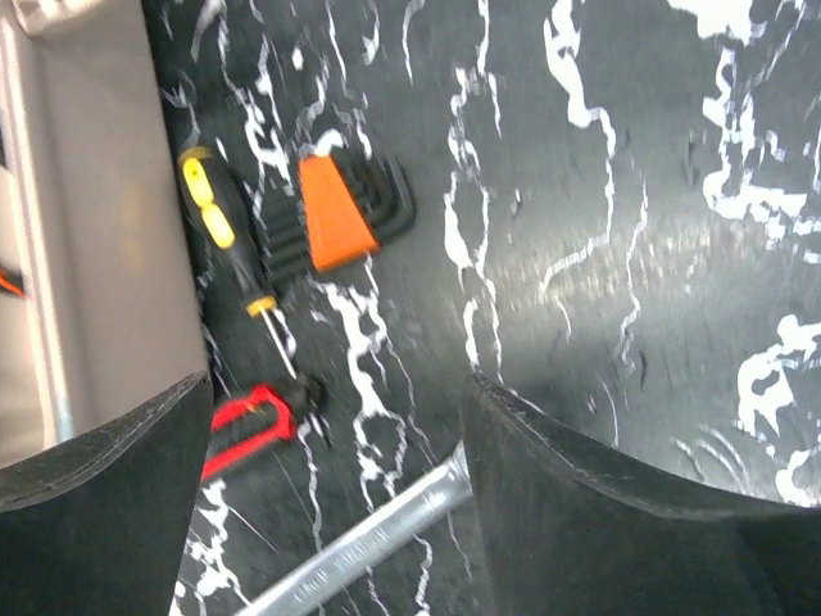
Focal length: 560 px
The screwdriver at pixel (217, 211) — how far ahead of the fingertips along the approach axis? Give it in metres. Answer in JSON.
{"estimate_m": 0.126}

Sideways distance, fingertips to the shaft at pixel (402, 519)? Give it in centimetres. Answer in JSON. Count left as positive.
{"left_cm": -2.9}

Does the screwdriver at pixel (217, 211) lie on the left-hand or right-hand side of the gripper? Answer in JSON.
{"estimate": "left"}

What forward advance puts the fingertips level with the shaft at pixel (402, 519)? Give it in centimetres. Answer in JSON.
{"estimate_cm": 0.7}

